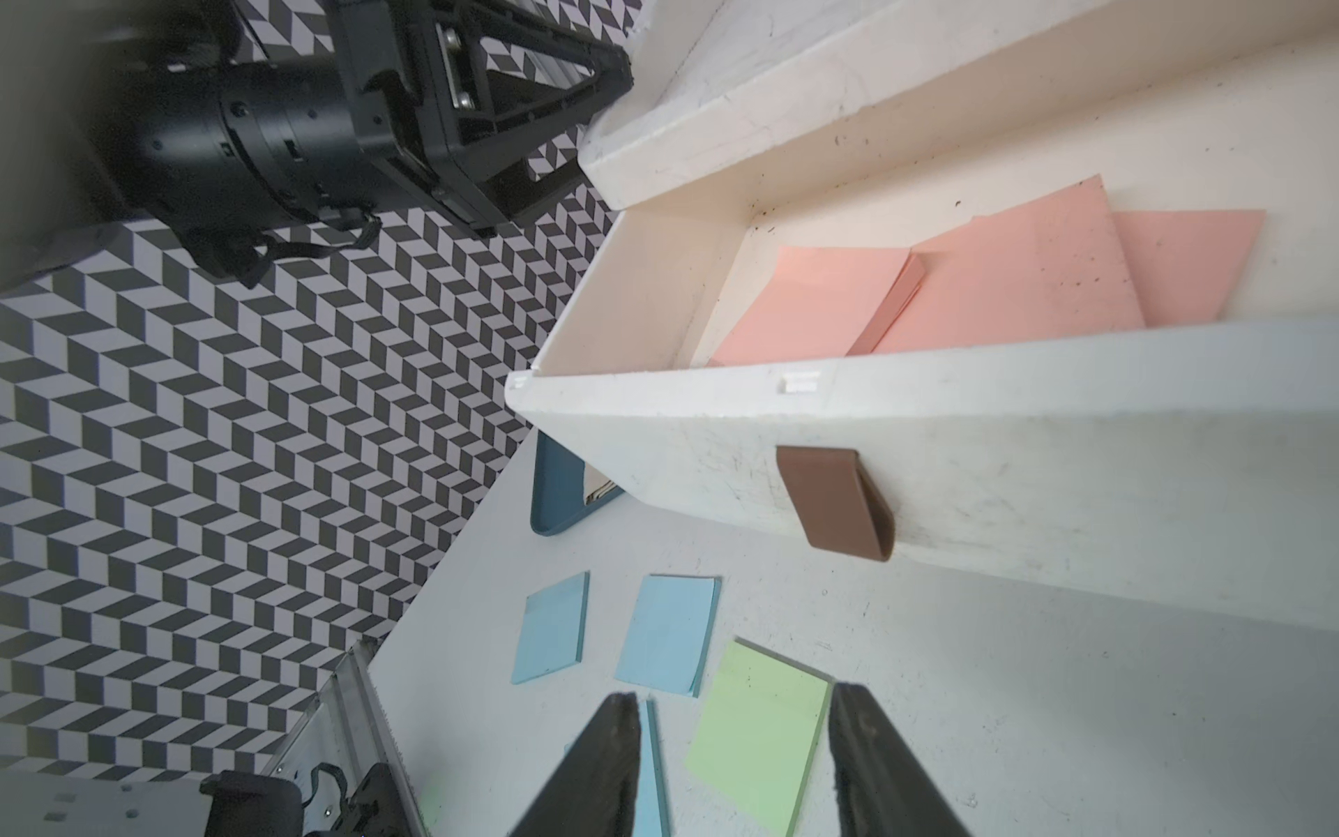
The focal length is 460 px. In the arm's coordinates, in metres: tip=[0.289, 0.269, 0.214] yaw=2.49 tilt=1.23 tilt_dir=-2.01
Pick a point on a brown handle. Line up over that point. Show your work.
Brown handle: pixel (833, 500)
Spot straight below the gripper: (914, 801)
Gap right in the picture ≈ 0.032 m (measured parallel to the ground, though from here the point appears left of the landing spot)
Gap up in the picture ≈ 0.039 m
Picture right, in the arm's axes = (cos(yaw), sin(yaw)) = (cos(2.49), sin(2.49)) = (-0.795, 0.606)
Picture up, in the arm's axes = (-sin(yaw), cos(yaw)) = (-0.606, -0.795)
Move = gap right × picture right + gap up × picture up = 0.032 × (-0.795, 0.606) + 0.039 × (-0.606, -0.795) = (-0.049, -0.012) m
New position = tip + move = (0.289, 0.269) + (-0.049, -0.012) = (0.240, 0.257) m
Distance to move = √((-0.049)² + (-0.012)²) = 0.050 m
Already lined up (within 0.02 m)? 0.050 ≥ 0.02, so no
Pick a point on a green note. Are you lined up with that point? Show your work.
Green note: pixel (762, 731)
Spot straight below the gripper: (914, 801)
Gap right in the picture ≈ -0.078 m
Gap up in the picture ≈ 0.035 m
Picture right, in the arm's axes = (cos(yaw), sin(yaw)) = (cos(2.49), sin(2.49)) = (-0.795, 0.606)
Picture up, in the arm's axes = (-sin(yaw), cos(yaw)) = (-0.606, -0.795)
Move = gap right × picture right + gap up × picture up = -0.078 × (-0.795, 0.606) + 0.035 × (-0.606, -0.795) = (0.041, -0.075) m
New position = tip + move = (0.289, 0.269) + (0.041, -0.075) = (0.330, 0.194) m
Distance to move = √(0.041² + (-0.075)²) = 0.085 m
Lined up (within 0.02 m)? 0.085 ≥ 0.02, so no
